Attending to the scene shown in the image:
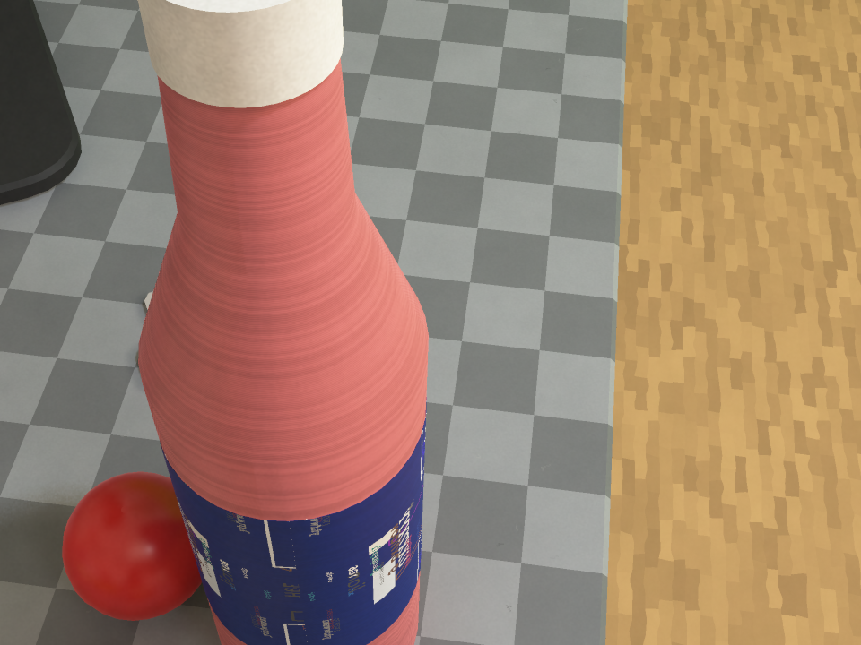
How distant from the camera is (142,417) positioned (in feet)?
1.276

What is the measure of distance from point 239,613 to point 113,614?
0.197 ft

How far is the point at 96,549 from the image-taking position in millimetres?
316

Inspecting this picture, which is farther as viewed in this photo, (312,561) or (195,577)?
(195,577)

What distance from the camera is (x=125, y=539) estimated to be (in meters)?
0.315

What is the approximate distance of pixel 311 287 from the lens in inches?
7.92

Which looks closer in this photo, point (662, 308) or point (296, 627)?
point (296, 627)

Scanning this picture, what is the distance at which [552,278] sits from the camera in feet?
1.417

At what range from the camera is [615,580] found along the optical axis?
1.020m

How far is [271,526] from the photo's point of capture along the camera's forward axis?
0.785 feet

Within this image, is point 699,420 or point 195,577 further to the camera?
point 699,420

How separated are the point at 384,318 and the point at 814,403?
3.314 feet

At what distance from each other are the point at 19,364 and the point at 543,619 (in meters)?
0.202

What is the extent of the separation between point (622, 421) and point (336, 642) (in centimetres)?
86.2

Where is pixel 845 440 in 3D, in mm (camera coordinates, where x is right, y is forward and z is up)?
(405, 1118, -115)

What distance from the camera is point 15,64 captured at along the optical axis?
0.486m

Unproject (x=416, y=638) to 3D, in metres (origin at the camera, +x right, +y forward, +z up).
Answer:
(-0.004, 0.343, -0.095)
